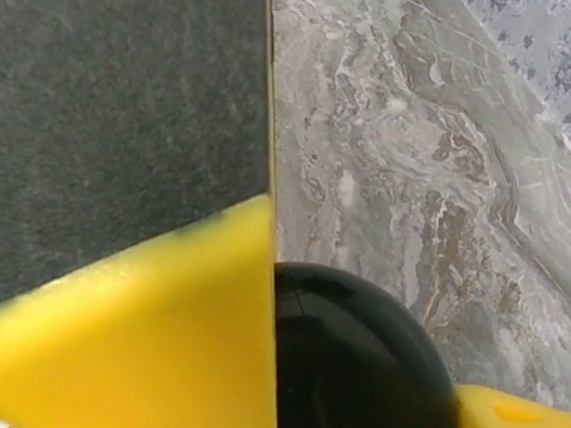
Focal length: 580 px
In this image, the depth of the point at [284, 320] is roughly 3 inches.
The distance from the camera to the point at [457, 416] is 3 inches.
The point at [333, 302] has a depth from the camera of 3 inches.
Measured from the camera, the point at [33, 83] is 2 inches away.
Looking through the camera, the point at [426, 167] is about 18 inches away.
